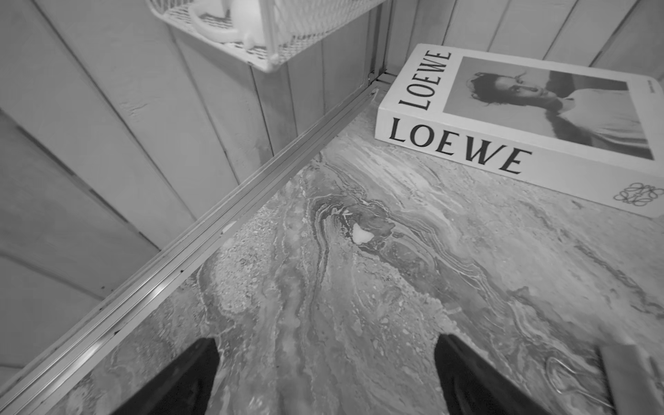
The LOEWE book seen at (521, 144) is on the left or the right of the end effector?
From what I can see, right.

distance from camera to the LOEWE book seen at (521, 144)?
21.6 cm, roughly.

